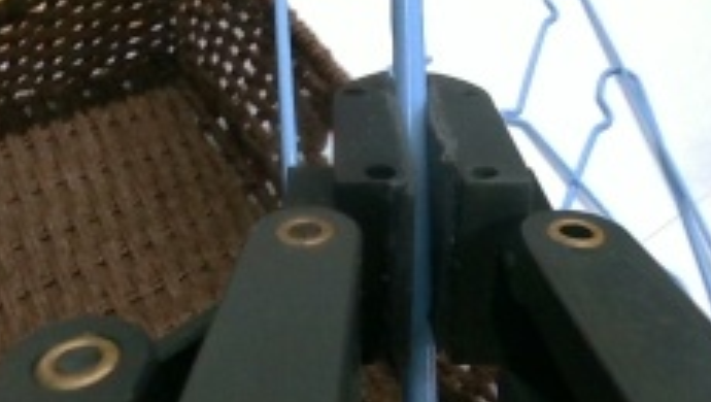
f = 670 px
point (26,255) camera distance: 0.317 m
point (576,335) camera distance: 0.065 m
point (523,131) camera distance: 0.456 m
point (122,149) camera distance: 0.369 m
